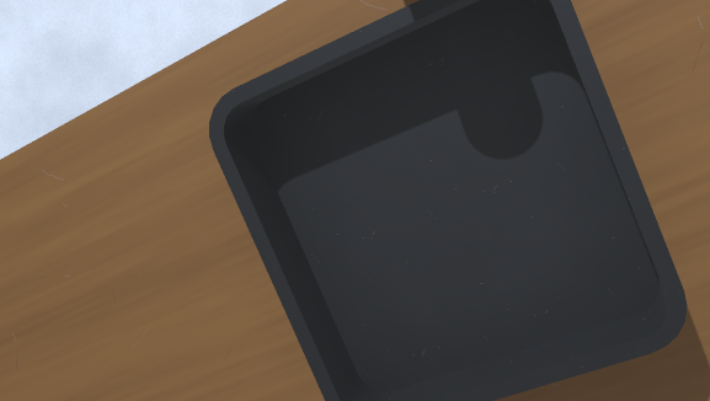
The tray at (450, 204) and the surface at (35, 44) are 21.2 cm apart.
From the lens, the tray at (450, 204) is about 33.2 cm away.
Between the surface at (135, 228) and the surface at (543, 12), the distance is 21.3 cm.
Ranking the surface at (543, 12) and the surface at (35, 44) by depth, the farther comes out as the surface at (35, 44).
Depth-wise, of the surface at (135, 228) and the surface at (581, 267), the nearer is the surface at (581, 267).
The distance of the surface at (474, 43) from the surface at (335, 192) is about 8.8 cm.
